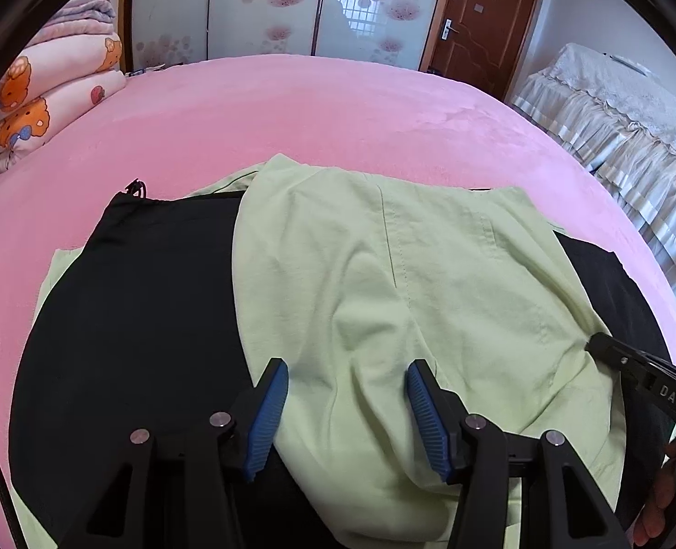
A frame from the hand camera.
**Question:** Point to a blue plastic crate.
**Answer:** not visible

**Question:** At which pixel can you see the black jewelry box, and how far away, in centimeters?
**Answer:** not in this picture

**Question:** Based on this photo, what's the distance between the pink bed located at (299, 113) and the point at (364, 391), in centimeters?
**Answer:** 39

